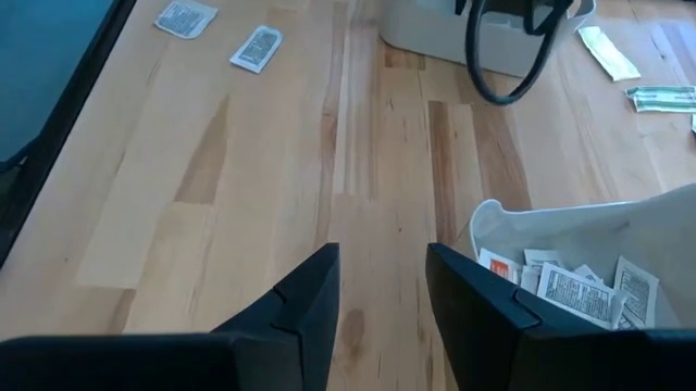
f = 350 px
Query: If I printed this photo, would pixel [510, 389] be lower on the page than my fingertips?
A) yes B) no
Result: A
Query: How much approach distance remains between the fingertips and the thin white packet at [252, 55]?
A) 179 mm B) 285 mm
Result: B
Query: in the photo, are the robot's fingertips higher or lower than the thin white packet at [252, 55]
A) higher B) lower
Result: B
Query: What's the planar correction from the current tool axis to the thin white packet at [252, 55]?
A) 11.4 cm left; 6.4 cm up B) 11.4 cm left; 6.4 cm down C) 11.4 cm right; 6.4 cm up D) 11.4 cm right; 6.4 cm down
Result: A
